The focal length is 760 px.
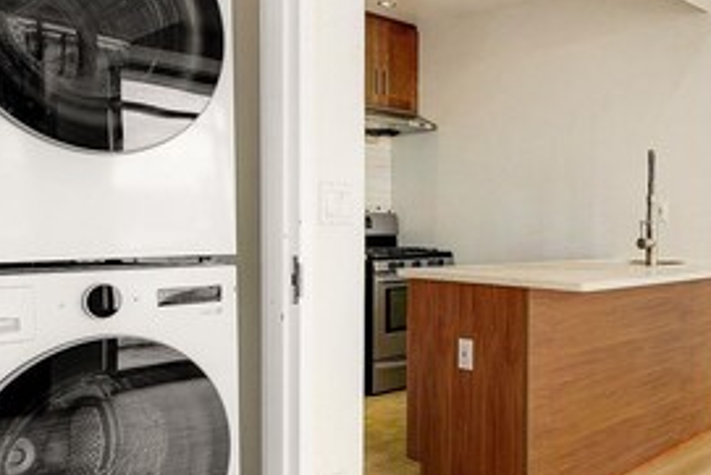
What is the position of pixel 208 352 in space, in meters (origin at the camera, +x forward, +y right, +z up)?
(1.77, -0.31, -0.26)

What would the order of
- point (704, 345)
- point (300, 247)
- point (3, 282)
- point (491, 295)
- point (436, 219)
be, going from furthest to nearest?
point (436, 219), point (704, 345), point (491, 295), point (300, 247), point (3, 282)

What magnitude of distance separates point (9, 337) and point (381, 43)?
3.99m

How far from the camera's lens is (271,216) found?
6.37ft

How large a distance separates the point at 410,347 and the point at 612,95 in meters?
2.09

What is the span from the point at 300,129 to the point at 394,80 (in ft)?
11.2

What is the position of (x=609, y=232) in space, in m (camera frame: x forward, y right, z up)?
(4.23, 1.50, 0.03)

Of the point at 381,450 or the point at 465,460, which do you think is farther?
the point at 381,450

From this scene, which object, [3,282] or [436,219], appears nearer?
[3,282]

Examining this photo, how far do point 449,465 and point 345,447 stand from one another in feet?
3.30

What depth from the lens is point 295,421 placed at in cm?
193

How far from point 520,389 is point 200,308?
133 cm

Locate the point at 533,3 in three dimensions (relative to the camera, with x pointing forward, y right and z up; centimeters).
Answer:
(463, 114, 147)

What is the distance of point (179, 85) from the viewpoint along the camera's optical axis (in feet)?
5.67

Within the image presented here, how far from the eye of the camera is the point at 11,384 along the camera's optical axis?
152 centimetres

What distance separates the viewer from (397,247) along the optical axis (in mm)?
5590

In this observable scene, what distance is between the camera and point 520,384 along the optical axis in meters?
2.64

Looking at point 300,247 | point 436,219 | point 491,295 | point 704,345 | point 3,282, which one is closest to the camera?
point 3,282

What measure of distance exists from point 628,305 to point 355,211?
1559 millimetres

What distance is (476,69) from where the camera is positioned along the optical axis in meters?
5.00

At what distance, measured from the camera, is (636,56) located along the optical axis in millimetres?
4041

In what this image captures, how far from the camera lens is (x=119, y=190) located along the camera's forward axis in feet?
5.46
